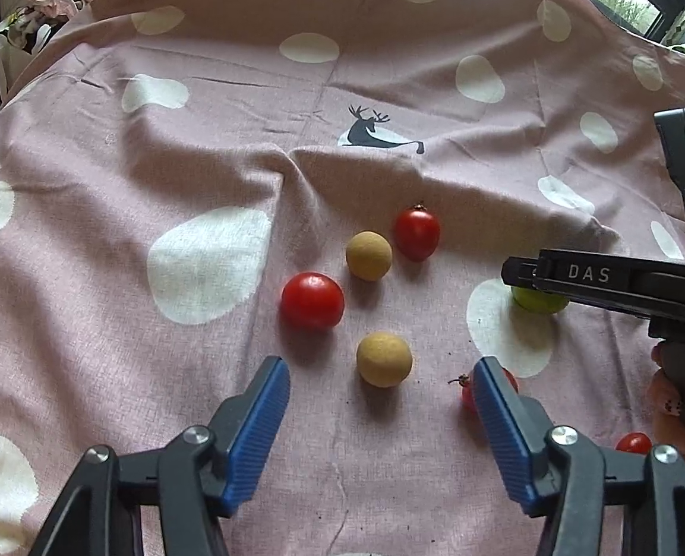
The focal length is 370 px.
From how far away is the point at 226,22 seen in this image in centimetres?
33.4

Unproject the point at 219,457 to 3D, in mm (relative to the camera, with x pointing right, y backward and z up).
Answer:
(-28, -70, -39)

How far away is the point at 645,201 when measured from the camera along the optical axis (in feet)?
1.195

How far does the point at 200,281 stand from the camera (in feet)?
0.514

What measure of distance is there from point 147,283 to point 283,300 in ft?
0.225

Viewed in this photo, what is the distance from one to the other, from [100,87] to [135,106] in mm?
76

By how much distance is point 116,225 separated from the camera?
0.170m

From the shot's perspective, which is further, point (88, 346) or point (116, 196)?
point (116, 196)

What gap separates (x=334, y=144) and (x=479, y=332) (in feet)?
0.564

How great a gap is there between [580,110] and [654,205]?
0.580ft

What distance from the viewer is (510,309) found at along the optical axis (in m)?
0.218

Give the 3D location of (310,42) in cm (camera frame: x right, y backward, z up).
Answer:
(-4.4, -35.0, 26.4)

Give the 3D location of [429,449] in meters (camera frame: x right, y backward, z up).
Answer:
(0.040, -0.159, -0.083)

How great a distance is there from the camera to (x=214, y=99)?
0.266 meters

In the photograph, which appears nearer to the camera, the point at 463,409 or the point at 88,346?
the point at 88,346

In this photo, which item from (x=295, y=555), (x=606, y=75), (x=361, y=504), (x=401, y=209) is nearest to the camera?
(x=295, y=555)

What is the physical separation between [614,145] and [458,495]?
48.4 centimetres

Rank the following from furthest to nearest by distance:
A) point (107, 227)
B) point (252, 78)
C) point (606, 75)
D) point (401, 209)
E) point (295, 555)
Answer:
point (606, 75) → point (252, 78) → point (401, 209) → point (107, 227) → point (295, 555)

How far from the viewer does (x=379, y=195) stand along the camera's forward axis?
0.222m

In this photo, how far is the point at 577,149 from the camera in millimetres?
357

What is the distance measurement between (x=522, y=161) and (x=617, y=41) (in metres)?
0.369

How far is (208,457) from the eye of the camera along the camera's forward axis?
0.232 ft

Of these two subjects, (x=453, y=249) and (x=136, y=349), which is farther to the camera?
(x=453, y=249)
